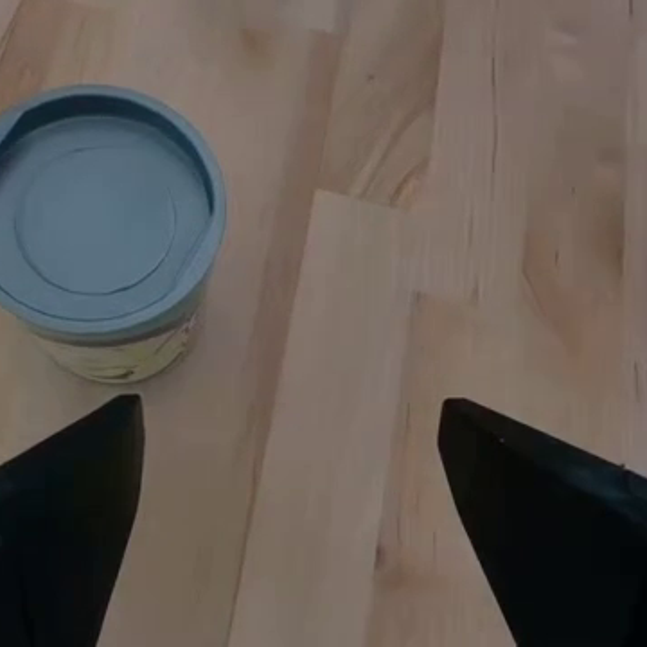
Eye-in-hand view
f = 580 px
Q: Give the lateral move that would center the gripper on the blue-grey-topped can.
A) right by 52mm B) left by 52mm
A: B) left by 52mm
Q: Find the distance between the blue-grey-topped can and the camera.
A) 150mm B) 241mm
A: A) 150mm
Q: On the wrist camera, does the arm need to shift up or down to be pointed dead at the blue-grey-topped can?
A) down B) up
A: B) up
